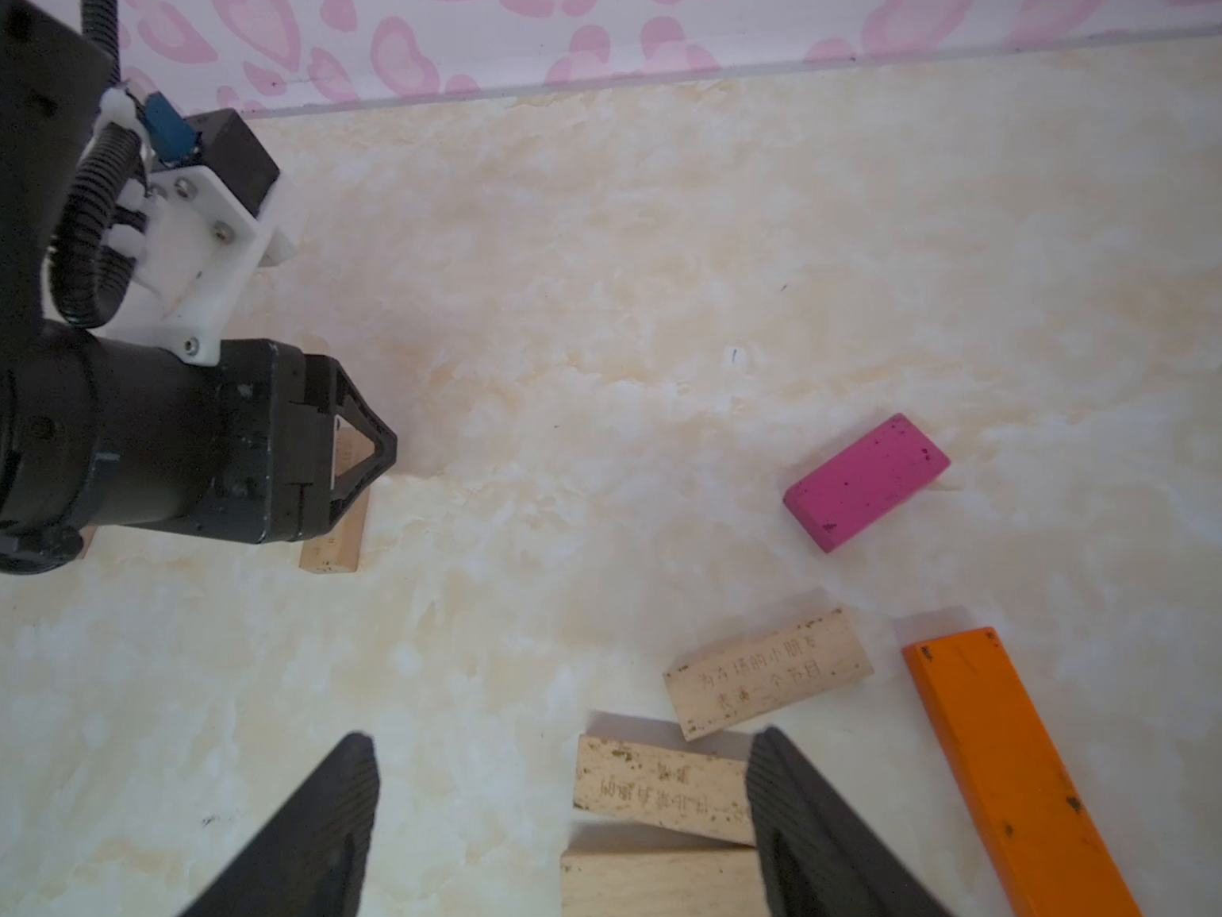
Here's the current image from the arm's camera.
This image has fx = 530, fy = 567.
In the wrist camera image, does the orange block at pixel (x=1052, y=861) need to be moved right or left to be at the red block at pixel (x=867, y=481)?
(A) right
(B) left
B
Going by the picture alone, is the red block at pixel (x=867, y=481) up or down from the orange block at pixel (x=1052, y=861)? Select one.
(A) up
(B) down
A
